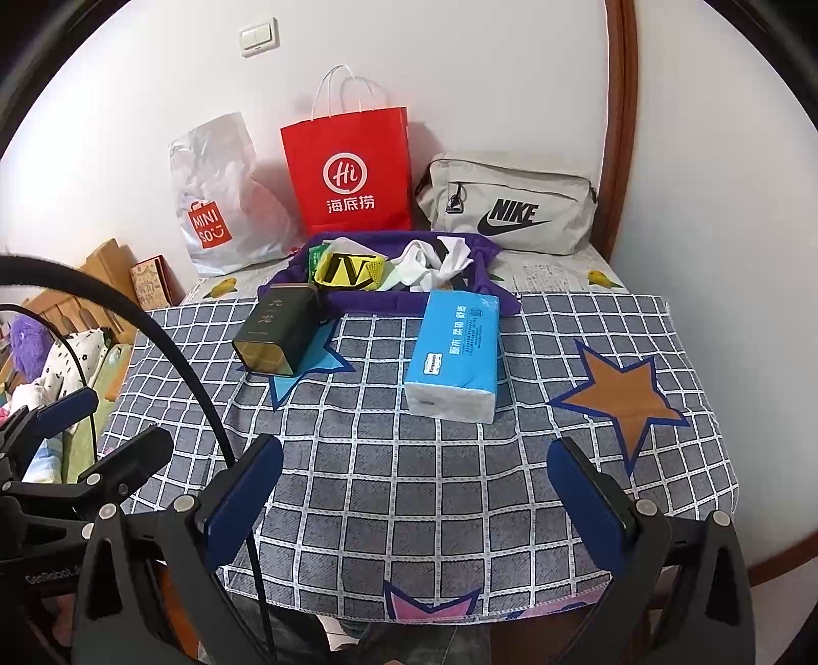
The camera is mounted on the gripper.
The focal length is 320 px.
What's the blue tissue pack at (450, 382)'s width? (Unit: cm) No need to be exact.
Around 8 centimeters across.
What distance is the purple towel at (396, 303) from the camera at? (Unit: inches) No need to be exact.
I'd say 17 inches.
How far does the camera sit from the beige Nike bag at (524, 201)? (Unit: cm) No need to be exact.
52 centimeters or so.
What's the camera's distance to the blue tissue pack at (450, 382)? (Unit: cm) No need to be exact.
It's about 29 centimeters away.
